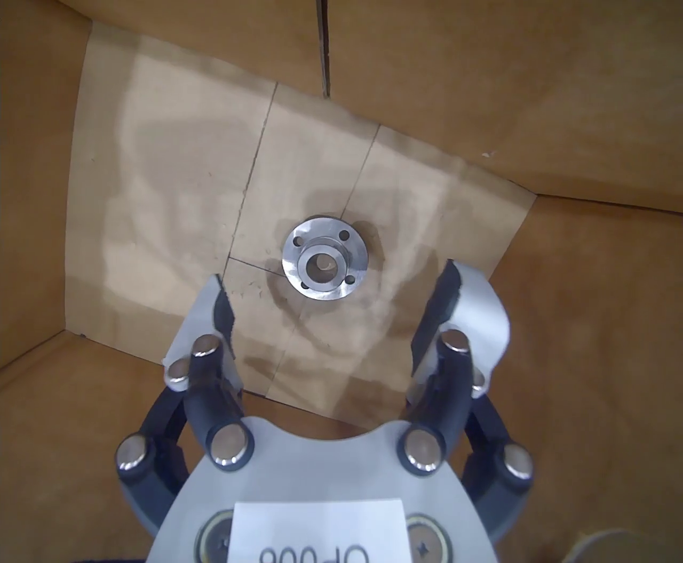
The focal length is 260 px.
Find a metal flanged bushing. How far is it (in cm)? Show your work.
Location: (323, 252)
Endpoints: (282, 258), (367, 258)
Span in pixels = 367 − 282 = 85 px
Actual span ≈ 5.5 cm
Depth = focal length × actual span / span in pixels = 260 × 5.5 / 85 = 16.8 cm
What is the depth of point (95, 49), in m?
0.130
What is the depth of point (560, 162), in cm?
9.4
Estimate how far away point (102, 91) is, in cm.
13.9
